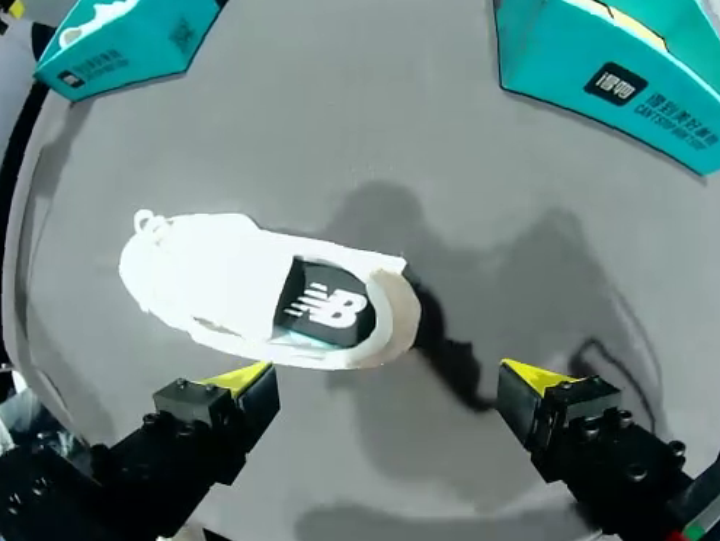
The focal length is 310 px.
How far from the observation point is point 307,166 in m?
0.28

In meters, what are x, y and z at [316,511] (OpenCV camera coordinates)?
(-0.054, 0.268, 0.264)

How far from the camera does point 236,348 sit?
0.18 meters

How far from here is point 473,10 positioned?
0.873ft

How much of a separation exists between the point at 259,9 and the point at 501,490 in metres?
0.67

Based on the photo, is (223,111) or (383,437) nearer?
(383,437)

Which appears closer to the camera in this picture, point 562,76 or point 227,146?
point 562,76

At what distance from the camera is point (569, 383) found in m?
0.08

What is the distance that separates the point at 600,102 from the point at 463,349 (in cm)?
29.5

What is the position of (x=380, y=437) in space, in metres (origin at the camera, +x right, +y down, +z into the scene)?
(0.017, 0.158, 0.262)

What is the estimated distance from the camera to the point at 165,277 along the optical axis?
0.646ft

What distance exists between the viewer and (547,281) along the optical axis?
25.0cm

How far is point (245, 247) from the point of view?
192 millimetres

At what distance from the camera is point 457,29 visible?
26.8cm

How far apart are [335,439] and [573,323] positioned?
10.16 inches

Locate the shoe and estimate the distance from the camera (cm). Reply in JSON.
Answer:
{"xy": [265, 303], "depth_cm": 18.2}

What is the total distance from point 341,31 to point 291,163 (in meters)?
0.18

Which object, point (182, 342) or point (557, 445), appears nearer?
point (557, 445)
